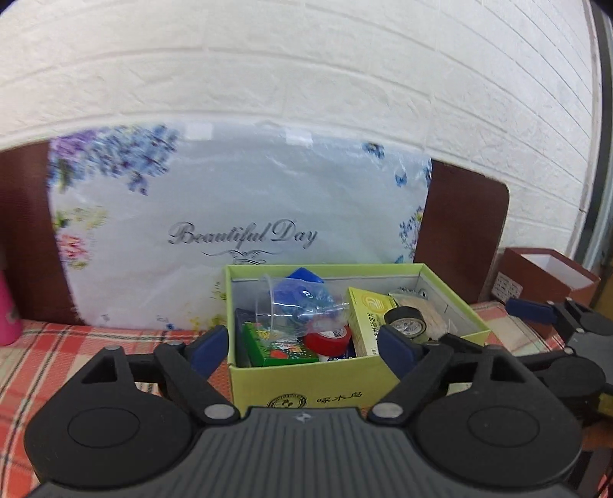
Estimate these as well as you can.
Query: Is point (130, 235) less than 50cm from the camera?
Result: Yep.
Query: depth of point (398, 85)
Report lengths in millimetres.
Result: The camera is 304mm from point (398, 85).
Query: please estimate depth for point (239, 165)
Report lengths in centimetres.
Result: It's 28.3cm away.
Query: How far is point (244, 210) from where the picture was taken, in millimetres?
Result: Somewhere near 305mm.
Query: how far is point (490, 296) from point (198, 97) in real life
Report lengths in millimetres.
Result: Estimated: 624mm.
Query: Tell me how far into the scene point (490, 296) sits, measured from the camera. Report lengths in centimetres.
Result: Roughly 50.9cm.
